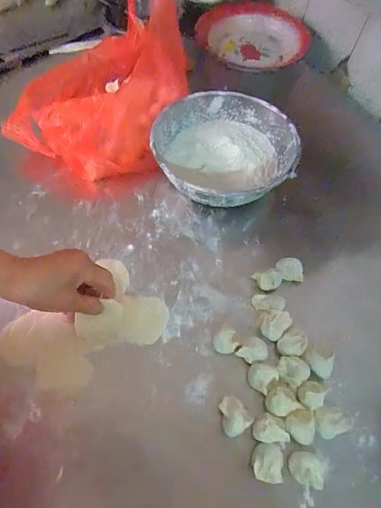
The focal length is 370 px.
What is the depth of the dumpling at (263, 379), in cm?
44.5
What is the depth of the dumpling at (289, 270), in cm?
52.2
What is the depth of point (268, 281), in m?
0.506
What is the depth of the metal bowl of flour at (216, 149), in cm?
59.6
